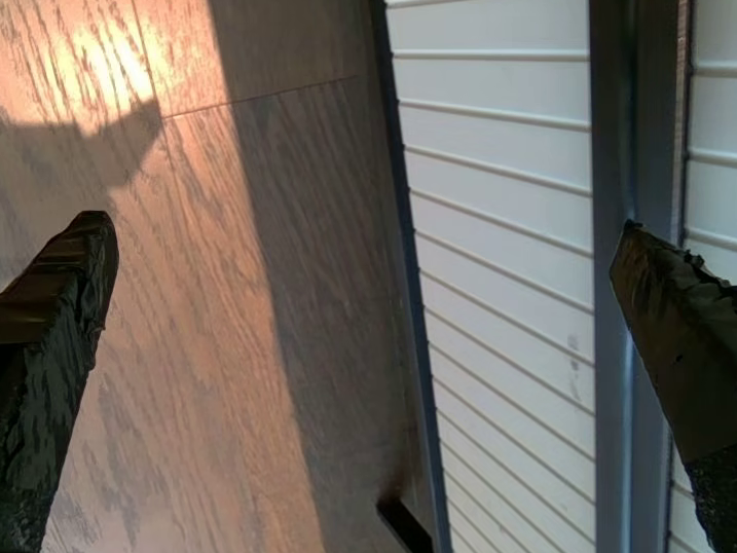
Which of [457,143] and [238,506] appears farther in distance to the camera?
[238,506]

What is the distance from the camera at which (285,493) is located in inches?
19.20

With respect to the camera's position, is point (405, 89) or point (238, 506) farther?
point (238, 506)

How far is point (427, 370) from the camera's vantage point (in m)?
0.380

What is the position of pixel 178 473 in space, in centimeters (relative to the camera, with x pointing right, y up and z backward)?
(-13.1, -13.5, -44.1)

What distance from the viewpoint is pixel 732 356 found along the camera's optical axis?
0.093m

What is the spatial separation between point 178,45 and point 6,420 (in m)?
0.335

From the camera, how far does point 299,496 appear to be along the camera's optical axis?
1.625 ft

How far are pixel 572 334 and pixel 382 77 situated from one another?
0.151m

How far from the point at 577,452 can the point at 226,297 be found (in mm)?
242

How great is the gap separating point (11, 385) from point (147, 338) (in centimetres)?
34.2

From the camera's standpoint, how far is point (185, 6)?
0.361m

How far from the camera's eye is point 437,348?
347mm

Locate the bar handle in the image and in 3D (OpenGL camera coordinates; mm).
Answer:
[623,111], at (63, 41, -172)

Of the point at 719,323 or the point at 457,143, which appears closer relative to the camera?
the point at 719,323

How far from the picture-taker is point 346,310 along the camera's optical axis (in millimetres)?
468

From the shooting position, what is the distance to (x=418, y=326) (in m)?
0.369

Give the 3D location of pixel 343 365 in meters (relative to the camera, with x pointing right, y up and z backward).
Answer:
(-0.019, -0.064, -0.479)
